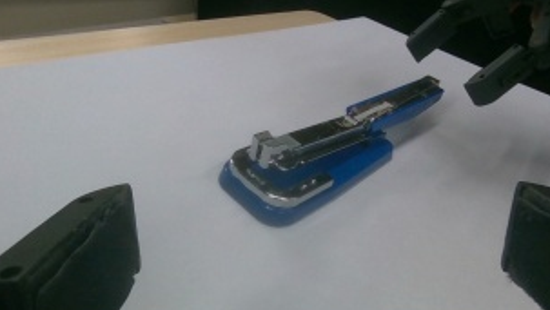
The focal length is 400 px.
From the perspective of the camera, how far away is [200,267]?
7.41 inches

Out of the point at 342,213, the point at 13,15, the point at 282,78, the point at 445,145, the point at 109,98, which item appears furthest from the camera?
the point at 13,15

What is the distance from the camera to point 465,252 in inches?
9.07

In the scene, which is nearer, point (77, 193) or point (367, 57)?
point (77, 193)

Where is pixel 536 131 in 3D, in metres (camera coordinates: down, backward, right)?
(-0.024, -0.403, 0.270)

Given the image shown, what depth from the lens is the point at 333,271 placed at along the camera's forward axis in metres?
0.20

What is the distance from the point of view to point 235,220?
21.8cm

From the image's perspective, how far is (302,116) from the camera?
1.079 feet

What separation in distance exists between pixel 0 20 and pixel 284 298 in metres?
1.43

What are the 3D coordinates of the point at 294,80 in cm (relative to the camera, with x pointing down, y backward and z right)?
(-7.1, -38.4, 1.9)

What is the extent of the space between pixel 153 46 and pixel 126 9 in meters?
1.24

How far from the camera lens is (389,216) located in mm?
245

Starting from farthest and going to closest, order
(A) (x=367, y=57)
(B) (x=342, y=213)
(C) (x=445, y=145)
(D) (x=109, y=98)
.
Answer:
(A) (x=367, y=57), (C) (x=445, y=145), (D) (x=109, y=98), (B) (x=342, y=213)

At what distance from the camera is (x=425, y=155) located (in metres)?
0.32

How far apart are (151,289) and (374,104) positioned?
20.3cm

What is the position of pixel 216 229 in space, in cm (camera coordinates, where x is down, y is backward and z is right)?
(4.0, -21.0, -3.1)

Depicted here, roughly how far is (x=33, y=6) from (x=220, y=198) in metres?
1.36

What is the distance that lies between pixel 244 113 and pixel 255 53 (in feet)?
0.42

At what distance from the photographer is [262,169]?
229mm

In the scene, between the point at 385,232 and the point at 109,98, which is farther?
the point at 109,98

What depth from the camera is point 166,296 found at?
0.566ft

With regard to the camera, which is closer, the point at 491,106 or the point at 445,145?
the point at 445,145

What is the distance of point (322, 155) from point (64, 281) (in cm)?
19.2
